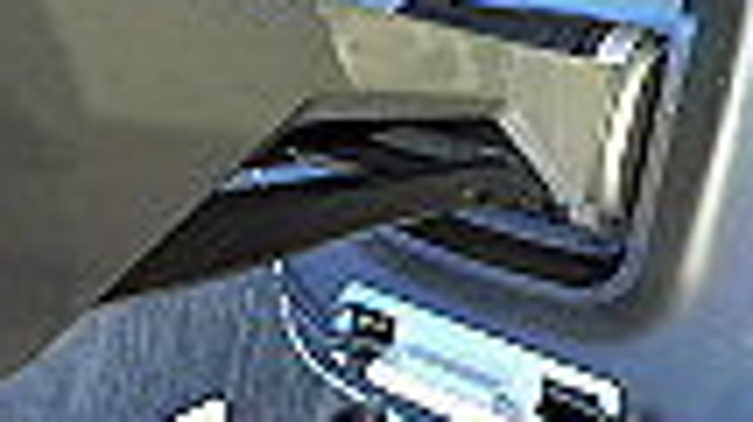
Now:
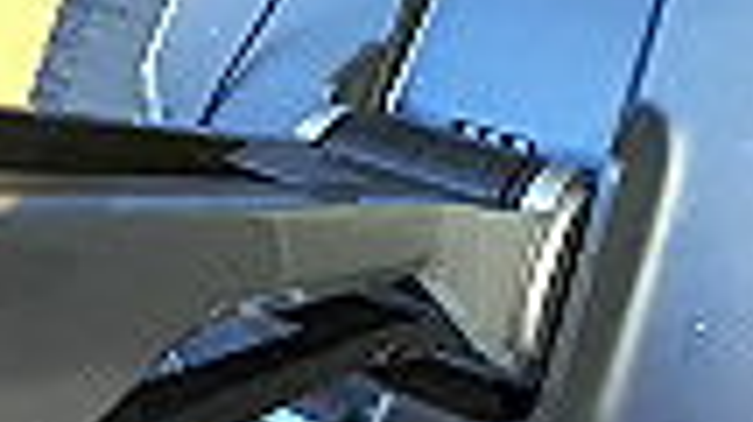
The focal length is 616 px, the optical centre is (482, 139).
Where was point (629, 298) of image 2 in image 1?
[710, 158]
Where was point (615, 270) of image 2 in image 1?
[694, 130]
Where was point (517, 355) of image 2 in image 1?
[600, 212]
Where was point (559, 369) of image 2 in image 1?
[643, 228]
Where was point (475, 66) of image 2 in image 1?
out of view
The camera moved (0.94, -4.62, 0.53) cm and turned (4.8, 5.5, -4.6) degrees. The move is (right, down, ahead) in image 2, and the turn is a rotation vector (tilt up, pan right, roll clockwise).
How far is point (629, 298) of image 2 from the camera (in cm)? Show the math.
Match in image 1: (710, 158)
Lens distortion: small
With the camera's turn undone = (710, 158) rotated by (-4.8, -5.5, 4.6) degrees = (642, 224)
Parallax in y = 224 - 298 = -74 px
Pixels from centre = 224 - 139 = 85 px
Depth = (focal length * move down - pixels from centre * move ahead) / parallax = (616 * (-4.62) - 85 * 0.53) / (-74) = (-2845.92 - 45.05) / (-74) = -2890.97 / (-74) = 39.1 cm
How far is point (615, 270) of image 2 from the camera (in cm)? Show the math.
Match in image 1: (694, 130)
Lens distortion: small
With the camera's turn undone = (694, 130) rotated by (-4.8, -5.5, 4.6) degrees = (628, 196)
Parallax in y = 196 - 270 = -74 px
Pixels from centre = 196 - 139 = 57 px
Depth = (focal length * move down - pixels from centre * move ahead) / parallax = (616 * (-4.62) - 57 * 0.53) / (-74) = (-2845.92 - 30.21) / (-74) = -2876.13 / (-74) = 38.9 cm
